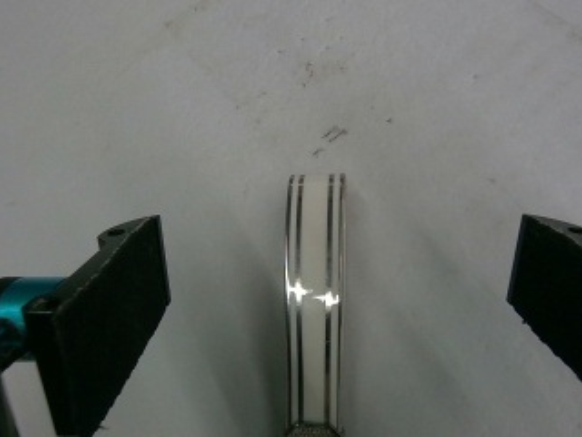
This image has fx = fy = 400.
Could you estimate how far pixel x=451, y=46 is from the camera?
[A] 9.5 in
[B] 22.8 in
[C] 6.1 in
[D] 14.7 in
[C]
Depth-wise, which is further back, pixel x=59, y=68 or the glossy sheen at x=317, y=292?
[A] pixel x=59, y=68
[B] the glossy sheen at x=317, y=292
[A]
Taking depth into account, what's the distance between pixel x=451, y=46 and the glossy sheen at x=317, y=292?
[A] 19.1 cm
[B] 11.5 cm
[B]
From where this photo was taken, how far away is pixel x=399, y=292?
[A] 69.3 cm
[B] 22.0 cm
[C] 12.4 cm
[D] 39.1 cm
[C]
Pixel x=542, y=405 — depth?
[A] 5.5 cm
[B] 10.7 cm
[B]
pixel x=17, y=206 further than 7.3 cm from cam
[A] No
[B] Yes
[B]
